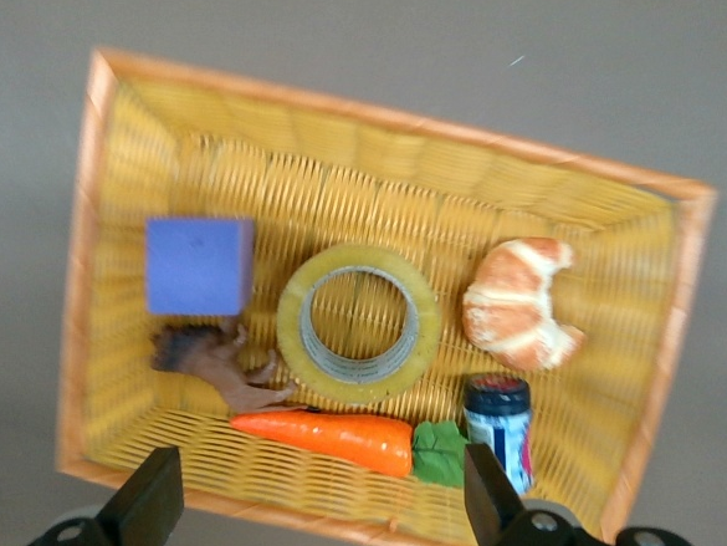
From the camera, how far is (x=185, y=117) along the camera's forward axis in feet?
1.06

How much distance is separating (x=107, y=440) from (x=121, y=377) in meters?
0.04

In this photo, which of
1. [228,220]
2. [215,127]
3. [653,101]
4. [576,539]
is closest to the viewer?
[576,539]

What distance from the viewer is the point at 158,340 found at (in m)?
0.36

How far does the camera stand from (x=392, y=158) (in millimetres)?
330

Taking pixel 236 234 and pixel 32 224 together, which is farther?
pixel 32 224

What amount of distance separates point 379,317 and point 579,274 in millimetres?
159

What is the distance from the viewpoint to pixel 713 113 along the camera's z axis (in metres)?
0.36

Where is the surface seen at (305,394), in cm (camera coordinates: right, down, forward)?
(-4.6, 9.6, 37.7)

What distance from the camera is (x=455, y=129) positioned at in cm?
28.8

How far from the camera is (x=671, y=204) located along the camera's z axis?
0.31 metres

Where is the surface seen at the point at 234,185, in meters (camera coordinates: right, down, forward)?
(-0.098, -0.066, 0.363)

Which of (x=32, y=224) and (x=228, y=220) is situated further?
(x=32, y=224)

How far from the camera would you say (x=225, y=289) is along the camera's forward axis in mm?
313

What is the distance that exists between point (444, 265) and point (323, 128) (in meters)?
0.14

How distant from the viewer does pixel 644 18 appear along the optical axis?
1.159 feet

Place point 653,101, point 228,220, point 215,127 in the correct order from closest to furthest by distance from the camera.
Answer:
point 228,220 → point 215,127 → point 653,101

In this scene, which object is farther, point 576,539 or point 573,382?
point 573,382

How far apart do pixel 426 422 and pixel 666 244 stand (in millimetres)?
207

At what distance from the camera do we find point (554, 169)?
0.979 feet

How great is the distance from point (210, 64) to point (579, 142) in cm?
28.3

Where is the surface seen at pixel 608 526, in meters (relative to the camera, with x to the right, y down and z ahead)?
(0.169, 0.175, 0.330)

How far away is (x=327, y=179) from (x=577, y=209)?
0.18 metres
